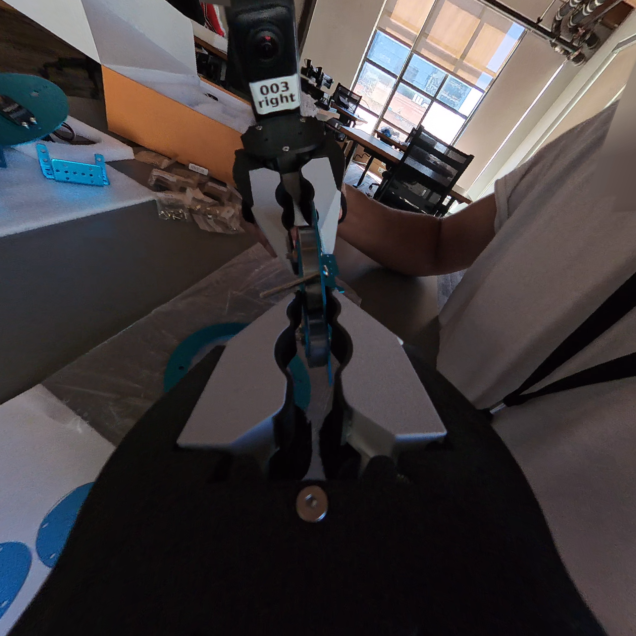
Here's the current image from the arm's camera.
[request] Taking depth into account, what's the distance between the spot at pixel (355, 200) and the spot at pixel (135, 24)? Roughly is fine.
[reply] approx 69 cm
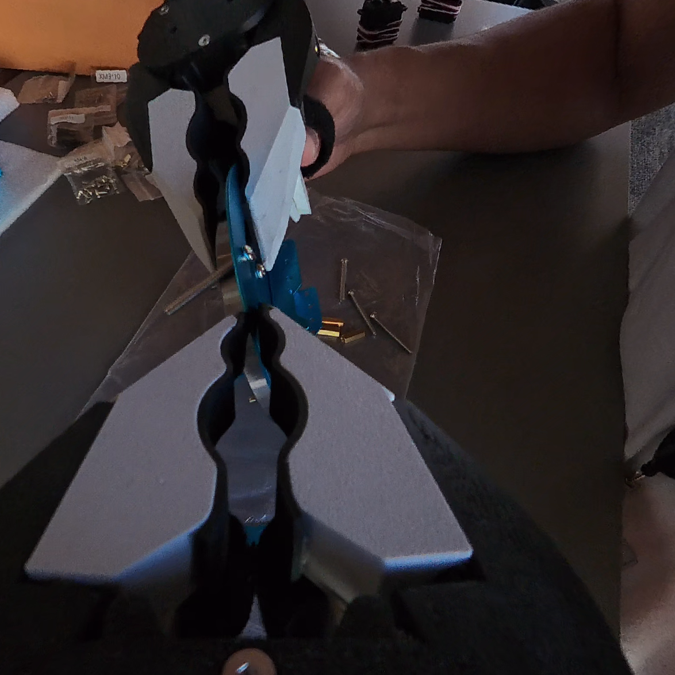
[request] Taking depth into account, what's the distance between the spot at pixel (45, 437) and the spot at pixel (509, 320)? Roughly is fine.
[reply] approx 31 cm
